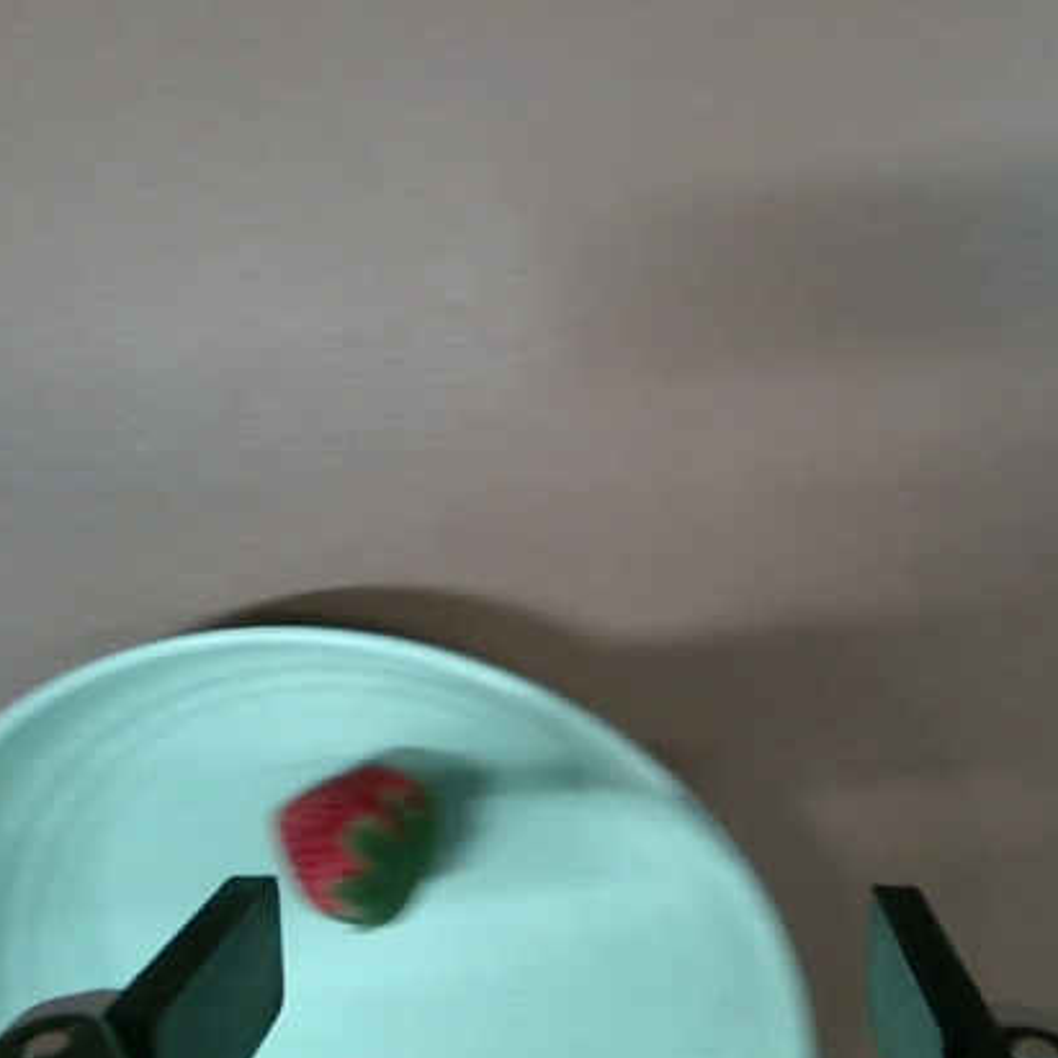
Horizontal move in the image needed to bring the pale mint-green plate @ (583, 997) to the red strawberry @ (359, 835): left.
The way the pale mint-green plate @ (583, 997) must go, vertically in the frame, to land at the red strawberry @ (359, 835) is up.
